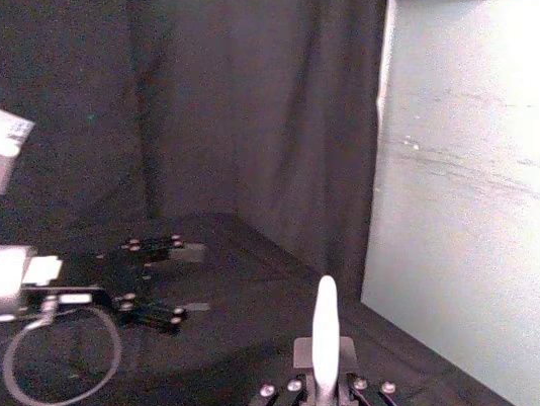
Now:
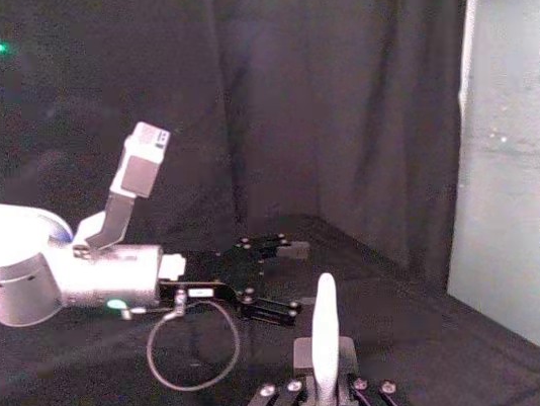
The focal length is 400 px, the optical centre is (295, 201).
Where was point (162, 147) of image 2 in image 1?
[16, 138]
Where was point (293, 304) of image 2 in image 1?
[178, 310]
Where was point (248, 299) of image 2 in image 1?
[127, 305]
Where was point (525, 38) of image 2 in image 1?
[437, 52]
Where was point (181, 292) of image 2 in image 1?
[51, 298]
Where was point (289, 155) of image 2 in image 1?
[207, 151]
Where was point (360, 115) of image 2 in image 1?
[281, 115]
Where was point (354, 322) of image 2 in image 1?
[255, 326]
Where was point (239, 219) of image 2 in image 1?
[150, 216]
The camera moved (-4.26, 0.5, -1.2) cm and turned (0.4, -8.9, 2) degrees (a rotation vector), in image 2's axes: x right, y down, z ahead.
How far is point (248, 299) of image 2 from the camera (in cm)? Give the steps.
Match in image 1: (127, 305)
Lens distortion: small
Without the rotation = (127, 305) rotated by (-0.4, 8.9, -2) degrees = (199, 307)
Shift in x = 199 - 248 = -49 px
Pixels from centre = 199 - 295 = -96 px
Depth = (focal length · move right - pixels from centre · move ahead) / shift = (400 · (-4.26) - (-96) · (-1.2)) / (-49) = (-1704 - 115.2) / (-49) = -1819.2 / (-49) = 37.1 cm
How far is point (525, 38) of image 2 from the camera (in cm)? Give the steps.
Match in image 1: (437, 52)
Lens distortion: small
Without the rotation = (437, 52) rotated by (-0.4, 8.9, -2) degrees = (505, 38)
Shift in x = 505 - 525 = -20 px
Pixels from centre = 505 - 295 = 210 px
Depth = (focal length · move right - pixels from centre · move ahead) / shift = (400 · (-4.26) - 210 · (-1.2)) / (-20) = (-1704 - (-252)) / (-20) = -1452 / (-20) = 72.6 cm
